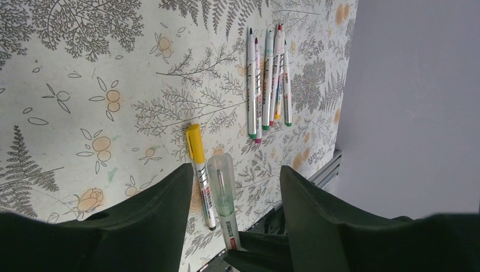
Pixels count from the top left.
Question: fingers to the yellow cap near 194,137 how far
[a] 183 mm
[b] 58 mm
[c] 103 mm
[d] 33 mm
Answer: [c] 103 mm

